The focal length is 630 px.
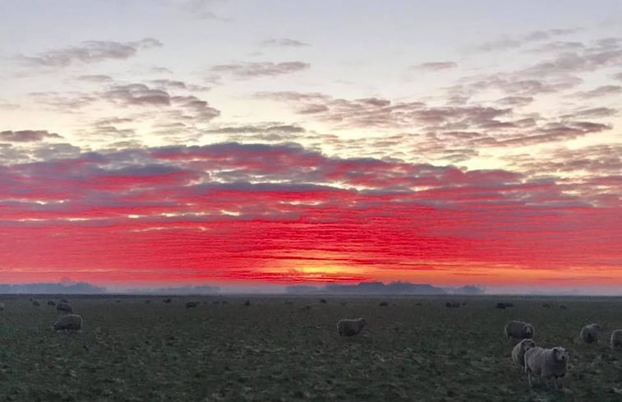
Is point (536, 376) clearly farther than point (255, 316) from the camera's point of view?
No

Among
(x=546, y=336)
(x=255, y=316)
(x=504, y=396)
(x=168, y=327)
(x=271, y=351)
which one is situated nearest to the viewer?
(x=504, y=396)

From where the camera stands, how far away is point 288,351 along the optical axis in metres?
34.3

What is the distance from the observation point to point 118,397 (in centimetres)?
2130

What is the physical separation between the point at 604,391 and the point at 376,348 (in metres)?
14.9

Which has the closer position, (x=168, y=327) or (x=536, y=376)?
(x=536, y=376)

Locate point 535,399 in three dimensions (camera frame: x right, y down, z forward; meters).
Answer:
(7.54, 6.69, 21.08)

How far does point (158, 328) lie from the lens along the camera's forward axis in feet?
164

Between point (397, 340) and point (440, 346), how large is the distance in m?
3.81

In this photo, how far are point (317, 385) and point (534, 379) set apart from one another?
8526mm

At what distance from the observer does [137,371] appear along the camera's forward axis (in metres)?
26.6

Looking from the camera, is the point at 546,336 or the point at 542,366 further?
the point at 546,336

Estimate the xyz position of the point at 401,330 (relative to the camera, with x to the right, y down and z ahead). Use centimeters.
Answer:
(679, 975, 4706)

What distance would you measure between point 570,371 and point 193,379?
15.8 meters

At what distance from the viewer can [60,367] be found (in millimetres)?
27203

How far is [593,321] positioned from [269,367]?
42782 mm

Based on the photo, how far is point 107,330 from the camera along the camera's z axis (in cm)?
4684

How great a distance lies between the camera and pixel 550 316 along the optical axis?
69000 mm

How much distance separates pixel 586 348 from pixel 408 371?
13.7 m

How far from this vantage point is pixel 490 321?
59375mm

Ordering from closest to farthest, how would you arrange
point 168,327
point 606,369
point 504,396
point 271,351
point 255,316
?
point 504,396 < point 606,369 < point 271,351 < point 168,327 < point 255,316

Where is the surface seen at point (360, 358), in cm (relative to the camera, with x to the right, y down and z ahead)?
(247, 787, 3142)

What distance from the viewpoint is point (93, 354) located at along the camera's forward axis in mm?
31828
